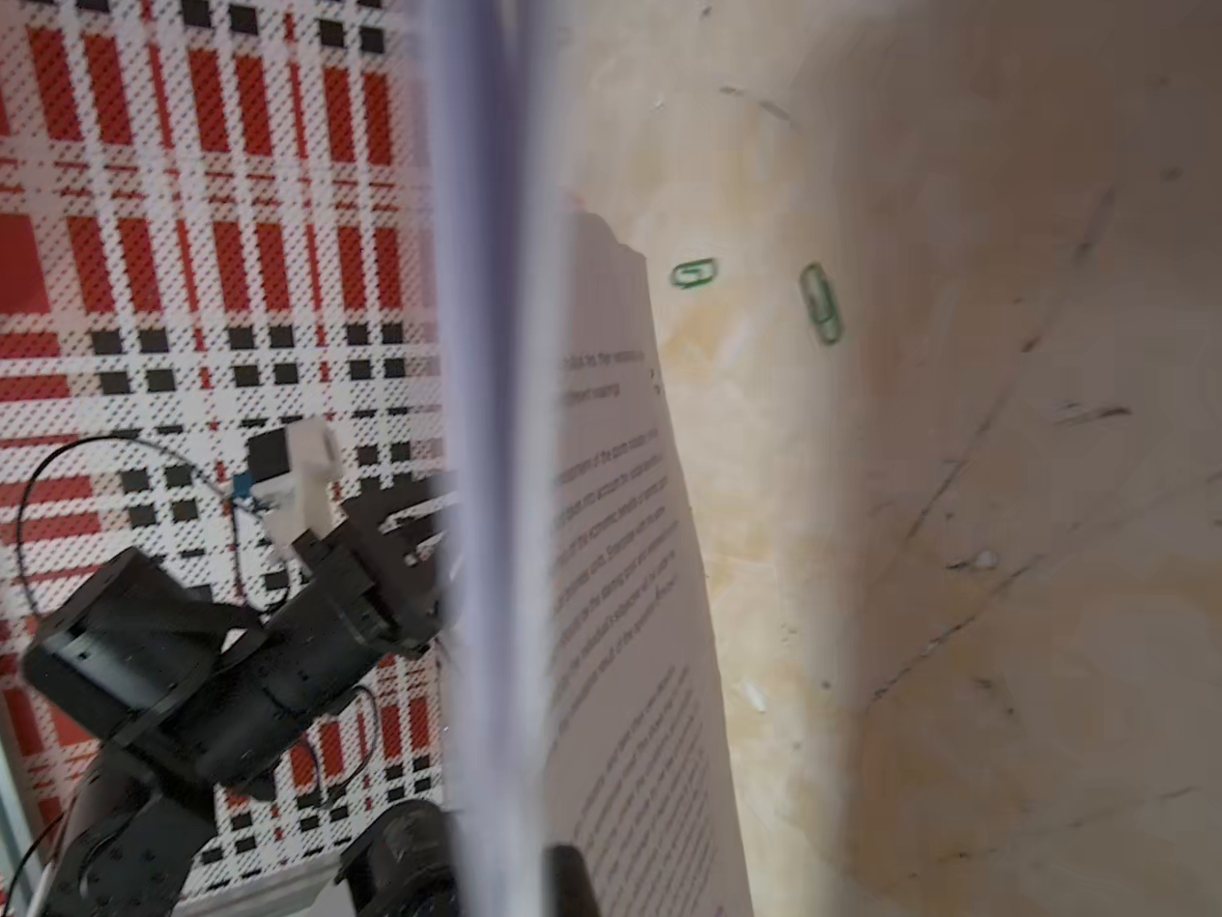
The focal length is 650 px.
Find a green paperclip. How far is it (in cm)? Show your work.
Pixel: (819, 297)
Opposite edges: (808, 265), (833, 343)
Size in the image = √((833 − 808)² + (343 − 265)²) = 82 px
Actual size ≈ 2.8 cm
Depth = focal length × actual size / size in the image = 650 × 2.8 / 82 = 22.2 cm
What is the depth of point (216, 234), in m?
0.55
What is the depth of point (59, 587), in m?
0.58
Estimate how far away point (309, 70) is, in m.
0.55
